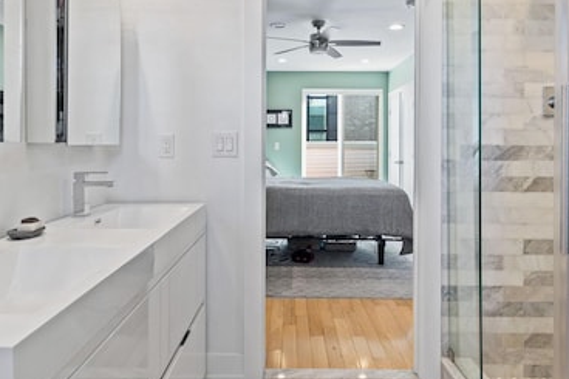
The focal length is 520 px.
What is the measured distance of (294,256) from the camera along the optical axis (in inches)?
188

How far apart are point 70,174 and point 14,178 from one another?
41 cm

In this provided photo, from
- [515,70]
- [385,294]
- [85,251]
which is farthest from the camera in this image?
[385,294]

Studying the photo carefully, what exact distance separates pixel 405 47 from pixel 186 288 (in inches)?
212

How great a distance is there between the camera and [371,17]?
5.07m

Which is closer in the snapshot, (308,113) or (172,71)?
(172,71)

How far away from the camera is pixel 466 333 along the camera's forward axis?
2.44 metres

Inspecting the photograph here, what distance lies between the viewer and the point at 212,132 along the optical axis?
2460mm

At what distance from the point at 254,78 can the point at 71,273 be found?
51.8 inches

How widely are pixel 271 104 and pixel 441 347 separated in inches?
251

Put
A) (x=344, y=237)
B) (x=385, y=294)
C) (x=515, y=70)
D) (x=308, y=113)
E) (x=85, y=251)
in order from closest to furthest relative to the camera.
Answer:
(x=85, y=251)
(x=515, y=70)
(x=385, y=294)
(x=344, y=237)
(x=308, y=113)

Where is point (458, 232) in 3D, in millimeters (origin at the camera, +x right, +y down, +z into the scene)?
(821, 200, 2459)

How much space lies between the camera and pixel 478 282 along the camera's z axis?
2.37 meters

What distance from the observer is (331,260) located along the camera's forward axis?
15.8 feet

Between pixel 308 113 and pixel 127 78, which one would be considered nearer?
pixel 127 78

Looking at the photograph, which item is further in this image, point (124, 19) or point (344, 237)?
point (344, 237)

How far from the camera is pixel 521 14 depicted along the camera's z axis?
2251mm

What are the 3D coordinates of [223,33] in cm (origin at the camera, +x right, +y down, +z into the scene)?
(-29, -74, 242)

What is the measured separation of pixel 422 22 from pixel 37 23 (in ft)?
5.47

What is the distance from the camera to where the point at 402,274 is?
4384mm

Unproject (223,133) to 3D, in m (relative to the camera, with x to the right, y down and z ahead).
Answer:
(-0.29, -0.27, 2.46)

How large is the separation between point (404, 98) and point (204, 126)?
5.64 m

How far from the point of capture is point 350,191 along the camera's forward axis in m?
4.74
